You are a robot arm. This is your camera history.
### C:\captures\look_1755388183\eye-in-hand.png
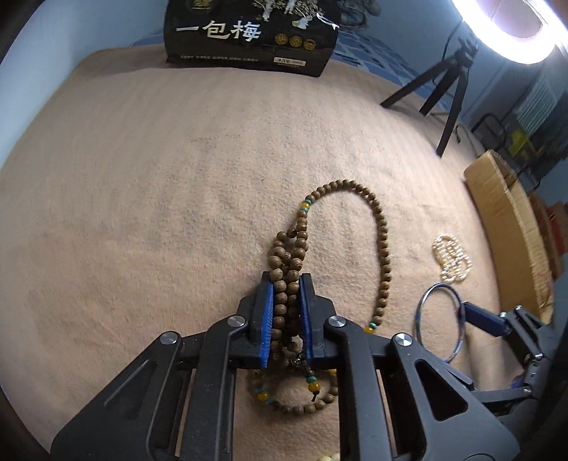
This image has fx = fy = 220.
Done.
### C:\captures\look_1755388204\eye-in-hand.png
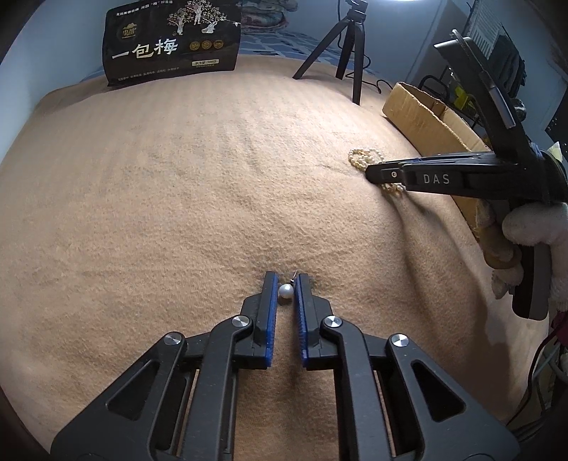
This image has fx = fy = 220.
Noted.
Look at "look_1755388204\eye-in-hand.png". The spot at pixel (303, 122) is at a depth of 22.5 cm.
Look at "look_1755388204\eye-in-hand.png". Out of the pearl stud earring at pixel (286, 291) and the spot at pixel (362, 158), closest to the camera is the pearl stud earring at pixel (286, 291).
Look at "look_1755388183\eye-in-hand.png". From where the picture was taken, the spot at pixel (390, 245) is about 15.5 cm away.
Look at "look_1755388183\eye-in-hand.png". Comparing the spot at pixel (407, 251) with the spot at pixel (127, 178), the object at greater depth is the spot at pixel (407, 251).
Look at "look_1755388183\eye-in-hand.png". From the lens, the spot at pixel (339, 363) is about 6.0 cm away.
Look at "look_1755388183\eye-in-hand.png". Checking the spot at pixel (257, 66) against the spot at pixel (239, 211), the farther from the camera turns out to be the spot at pixel (257, 66).
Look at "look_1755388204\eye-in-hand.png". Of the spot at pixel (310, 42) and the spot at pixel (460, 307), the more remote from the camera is the spot at pixel (310, 42).
